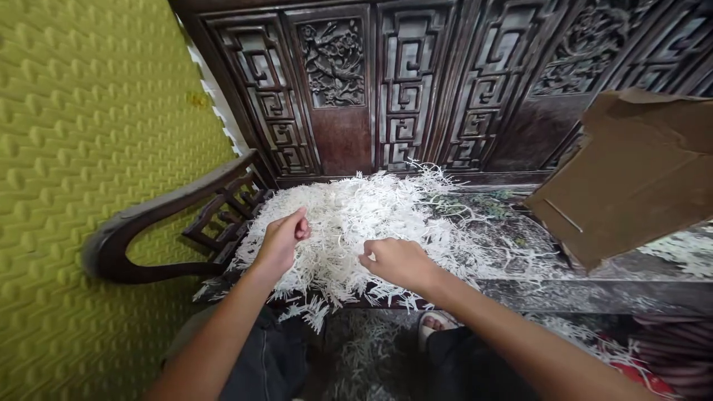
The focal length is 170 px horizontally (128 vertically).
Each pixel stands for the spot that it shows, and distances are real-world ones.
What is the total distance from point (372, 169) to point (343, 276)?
482 millimetres

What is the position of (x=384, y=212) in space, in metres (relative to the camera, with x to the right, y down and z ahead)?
(0.083, 0.037, 0.499)

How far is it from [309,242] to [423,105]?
62.2cm

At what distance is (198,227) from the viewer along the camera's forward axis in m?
0.393

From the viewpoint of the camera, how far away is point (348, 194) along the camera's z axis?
0.591m

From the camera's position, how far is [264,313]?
299mm

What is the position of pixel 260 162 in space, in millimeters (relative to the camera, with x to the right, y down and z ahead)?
(-340, -191, 628)

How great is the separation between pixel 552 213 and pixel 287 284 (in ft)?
2.384

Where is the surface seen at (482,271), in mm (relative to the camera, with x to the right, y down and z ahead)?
(299, 214, 409)

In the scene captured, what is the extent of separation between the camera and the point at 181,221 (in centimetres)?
45.2

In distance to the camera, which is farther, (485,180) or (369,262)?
(485,180)

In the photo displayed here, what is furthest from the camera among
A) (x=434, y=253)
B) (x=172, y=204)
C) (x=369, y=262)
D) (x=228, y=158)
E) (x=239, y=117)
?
(x=228, y=158)

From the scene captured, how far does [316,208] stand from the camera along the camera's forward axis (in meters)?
0.586

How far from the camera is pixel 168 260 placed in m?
0.418

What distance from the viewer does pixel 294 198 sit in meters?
0.619

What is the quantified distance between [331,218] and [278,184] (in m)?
0.346

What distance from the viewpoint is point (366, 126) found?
520 mm

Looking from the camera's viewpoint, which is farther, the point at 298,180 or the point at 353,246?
the point at 298,180

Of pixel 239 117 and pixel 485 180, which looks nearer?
pixel 239 117

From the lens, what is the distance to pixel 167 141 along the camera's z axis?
0.385 metres

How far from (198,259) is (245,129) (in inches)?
21.75

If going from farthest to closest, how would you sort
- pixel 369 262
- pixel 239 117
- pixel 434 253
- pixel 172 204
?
pixel 239 117
pixel 434 253
pixel 172 204
pixel 369 262

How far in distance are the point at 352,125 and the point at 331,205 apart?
1.079 ft
